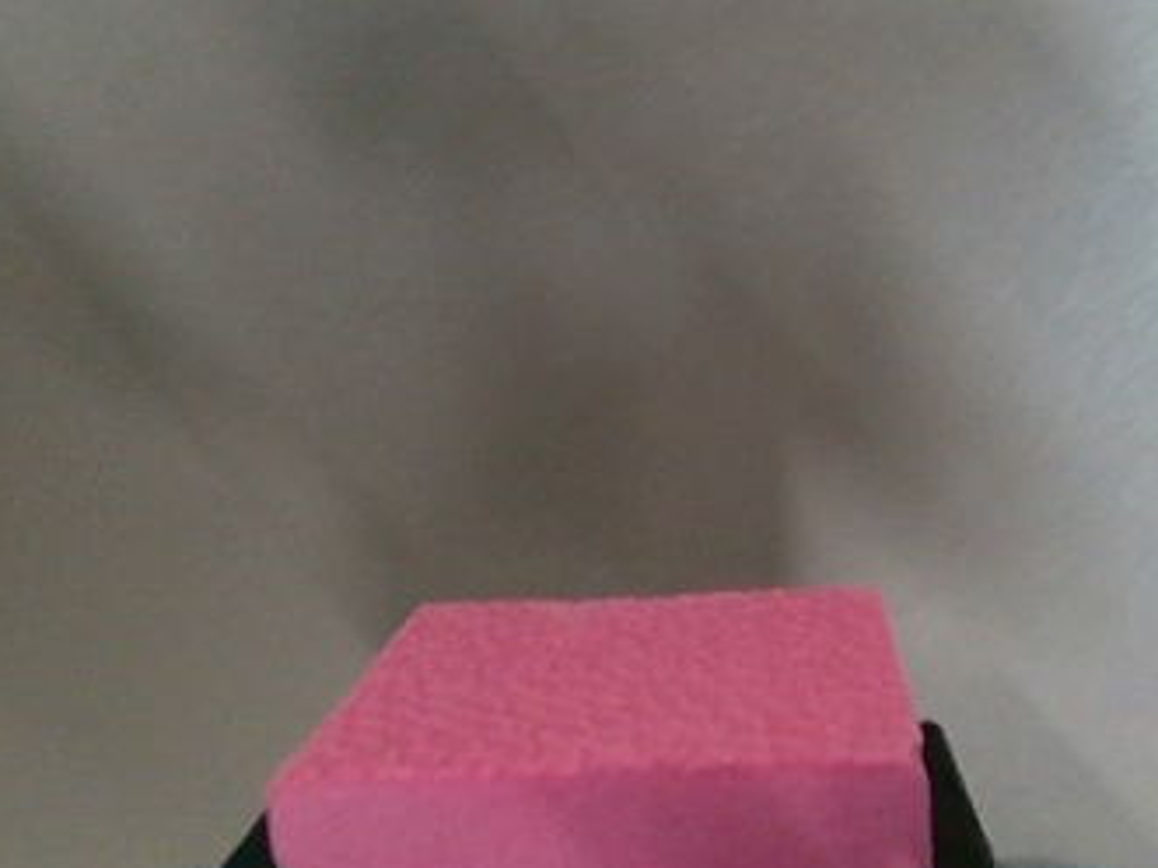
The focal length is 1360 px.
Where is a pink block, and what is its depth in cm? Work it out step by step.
Location: (599, 845)
Opposite edges: (278, 854), (928, 854)
Size in the image = 928 − 278 = 650 px
Actual size ≈ 5.9 cm
Depth = focal length × actual size / size in the image = 1360 × 5.9 / 650 = 12.3 cm
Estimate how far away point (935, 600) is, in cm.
21.3
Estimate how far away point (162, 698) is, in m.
0.239
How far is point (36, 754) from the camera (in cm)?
24.5
